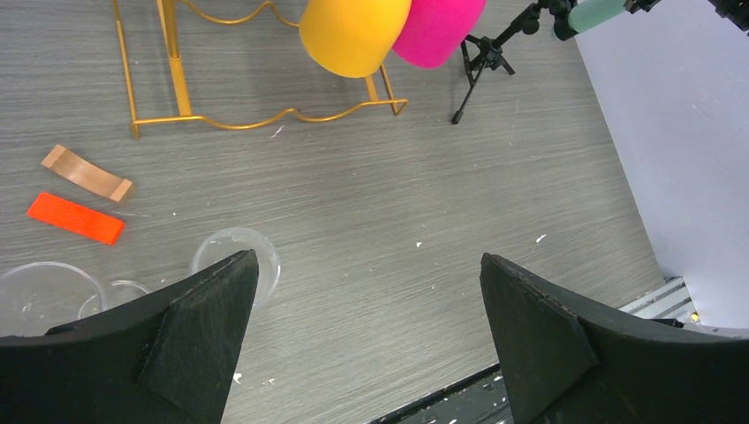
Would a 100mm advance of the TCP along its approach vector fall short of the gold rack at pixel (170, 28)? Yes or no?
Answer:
yes
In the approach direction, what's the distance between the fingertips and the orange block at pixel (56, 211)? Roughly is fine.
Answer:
roughly 156mm
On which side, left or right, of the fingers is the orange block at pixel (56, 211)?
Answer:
left
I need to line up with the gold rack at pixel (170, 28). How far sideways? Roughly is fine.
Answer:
left by 199mm
